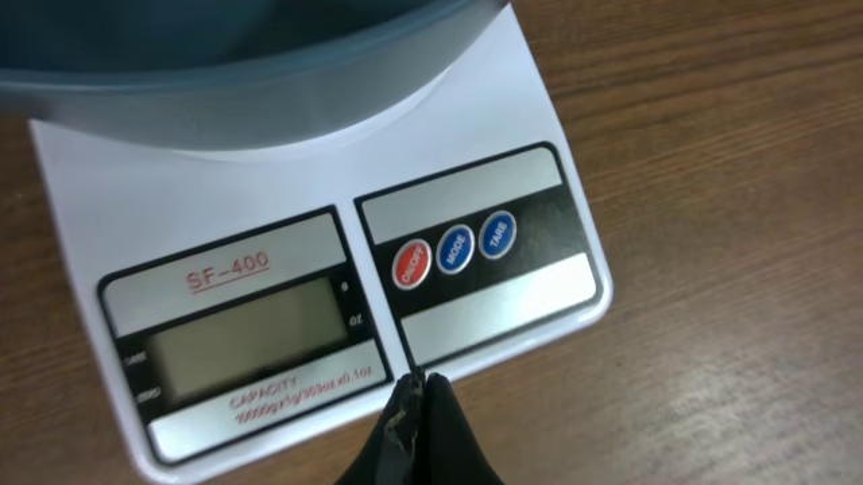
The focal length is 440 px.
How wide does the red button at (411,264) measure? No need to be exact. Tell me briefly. Close to 1 centimetre.
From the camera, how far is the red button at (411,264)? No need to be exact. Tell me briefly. About 14 centimetres from the camera.
